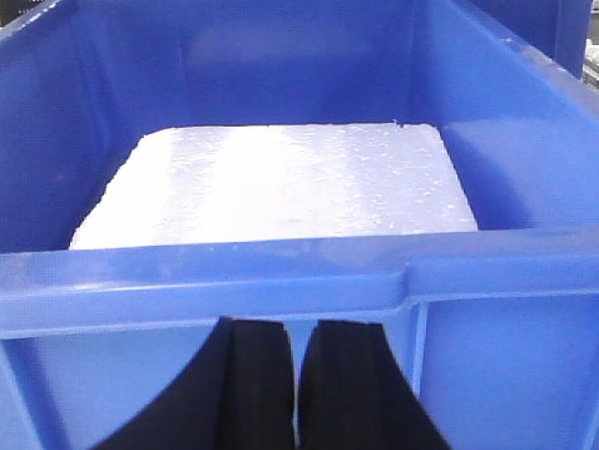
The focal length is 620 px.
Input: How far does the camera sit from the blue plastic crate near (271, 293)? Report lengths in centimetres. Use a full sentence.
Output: The range from the camera to the blue plastic crate near (271, 293) is 17.4 cm.
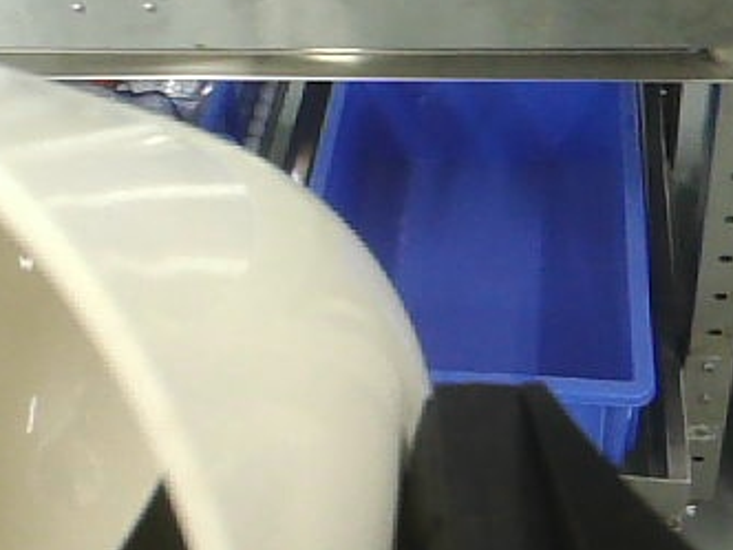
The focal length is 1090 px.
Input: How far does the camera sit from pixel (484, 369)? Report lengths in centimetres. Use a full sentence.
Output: The range from the camera to pixel (484, 369) is 128.1 cm.
